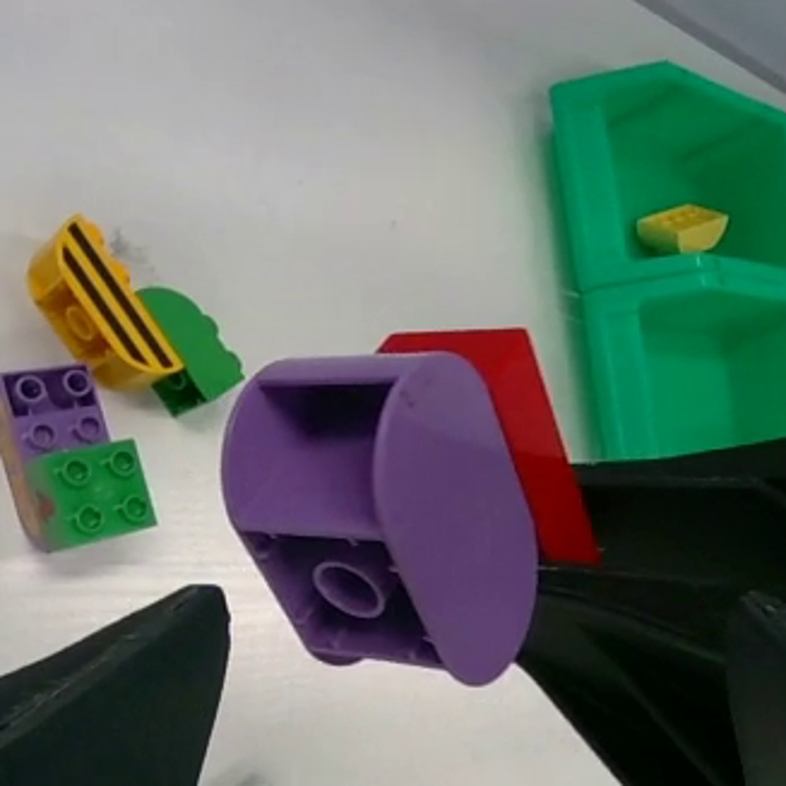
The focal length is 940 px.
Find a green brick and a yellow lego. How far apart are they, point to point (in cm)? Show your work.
Green brick: at (90, 489), depth ≈ 30.6 cm
Yellow lego: at (78, 284), depth ≈ 31.9 cm
Gap in the image plane ≈ 7.1 cm
Depth gap = 31.9 − 30.6 = 1.3 cm
Distance = √(gap in the image plane² + depth gap²) = √(7.1² + 1.3²) = 7.2 cm
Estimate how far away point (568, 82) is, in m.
0.523
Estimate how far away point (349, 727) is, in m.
0.404
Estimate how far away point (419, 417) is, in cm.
14.3
